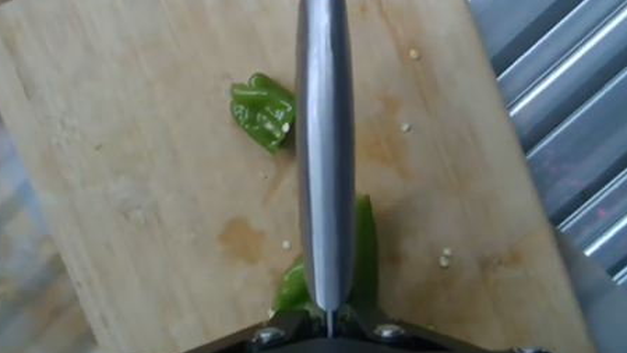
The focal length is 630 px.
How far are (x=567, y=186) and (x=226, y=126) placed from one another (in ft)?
0.575

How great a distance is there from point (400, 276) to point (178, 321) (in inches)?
4.58

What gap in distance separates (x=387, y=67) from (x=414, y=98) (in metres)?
0.020

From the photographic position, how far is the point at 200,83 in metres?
0.313

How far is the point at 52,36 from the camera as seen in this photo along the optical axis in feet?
1.044

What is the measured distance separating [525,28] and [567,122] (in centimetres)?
5.2

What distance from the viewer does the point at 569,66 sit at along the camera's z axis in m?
0.309

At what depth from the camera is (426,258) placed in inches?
12.27

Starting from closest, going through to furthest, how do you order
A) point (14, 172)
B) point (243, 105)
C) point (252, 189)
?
1. point (243, 105)
2. point (252, 189)
3. point (14, 172)

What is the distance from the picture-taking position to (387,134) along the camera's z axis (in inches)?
12.01

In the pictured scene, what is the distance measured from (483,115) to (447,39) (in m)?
0.040

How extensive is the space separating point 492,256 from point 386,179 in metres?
0.064

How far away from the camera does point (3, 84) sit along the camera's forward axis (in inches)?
12.77

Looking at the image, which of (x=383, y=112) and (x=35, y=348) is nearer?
(x=383, y=112)

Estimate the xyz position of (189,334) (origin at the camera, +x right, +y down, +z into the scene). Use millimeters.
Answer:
(-64, 81, 332)

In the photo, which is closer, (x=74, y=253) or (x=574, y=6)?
(x=574, y=6)

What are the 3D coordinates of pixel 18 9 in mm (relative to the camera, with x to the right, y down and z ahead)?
(-146, -84, 319)

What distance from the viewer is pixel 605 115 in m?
0.311

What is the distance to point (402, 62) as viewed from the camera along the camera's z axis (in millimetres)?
299

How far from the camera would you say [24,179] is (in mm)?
348

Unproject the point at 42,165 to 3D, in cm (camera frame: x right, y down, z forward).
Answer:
(-13.7, -0.6, 32.8)

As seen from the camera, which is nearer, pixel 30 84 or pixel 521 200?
pixel 521 200

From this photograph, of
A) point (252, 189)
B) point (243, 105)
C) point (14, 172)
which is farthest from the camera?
point (14, 172)
